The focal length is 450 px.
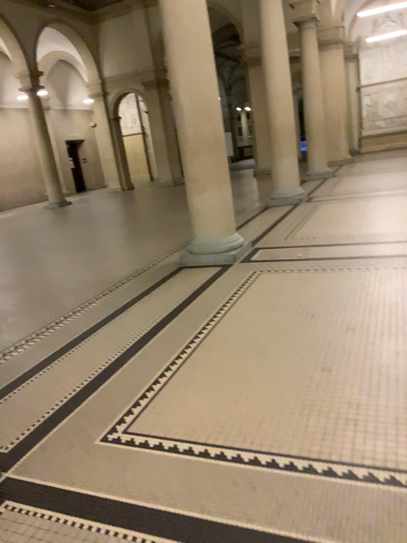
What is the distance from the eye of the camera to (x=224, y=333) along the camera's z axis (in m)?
3.29

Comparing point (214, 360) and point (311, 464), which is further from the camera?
point (214, 360)

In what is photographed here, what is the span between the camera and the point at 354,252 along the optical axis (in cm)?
472

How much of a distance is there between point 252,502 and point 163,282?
10.5 feet

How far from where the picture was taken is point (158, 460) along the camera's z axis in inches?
80.6

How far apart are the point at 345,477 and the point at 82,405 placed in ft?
4.92

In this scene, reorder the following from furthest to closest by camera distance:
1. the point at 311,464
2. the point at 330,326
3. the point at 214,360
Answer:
1. the point at 330,326
2. the point at 214,360
3. the point at 311,464

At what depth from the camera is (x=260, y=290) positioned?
4055 mm

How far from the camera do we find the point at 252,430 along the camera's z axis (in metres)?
2.15

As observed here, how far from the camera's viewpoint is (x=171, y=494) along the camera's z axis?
1834mm

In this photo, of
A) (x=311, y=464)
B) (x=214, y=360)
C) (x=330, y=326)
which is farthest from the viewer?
(x=330, y=326)

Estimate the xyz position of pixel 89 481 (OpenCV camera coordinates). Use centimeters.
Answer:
(-50, 95, 198)

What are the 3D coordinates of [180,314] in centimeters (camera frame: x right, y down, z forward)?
(-19, 41, 381)

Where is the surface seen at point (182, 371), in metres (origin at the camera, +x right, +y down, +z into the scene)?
(-0.13, 0.66, 2.82)

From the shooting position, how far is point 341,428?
2.07m

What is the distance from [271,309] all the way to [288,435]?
1.58 m

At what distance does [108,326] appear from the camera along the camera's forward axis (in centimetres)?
378

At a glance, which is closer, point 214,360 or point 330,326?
point 214,360

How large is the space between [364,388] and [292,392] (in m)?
0.37

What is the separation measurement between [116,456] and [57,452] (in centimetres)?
32

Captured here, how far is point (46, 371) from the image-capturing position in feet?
10.2

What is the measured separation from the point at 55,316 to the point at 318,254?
9.08ft

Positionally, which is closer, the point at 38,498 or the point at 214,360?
the point at 38,498
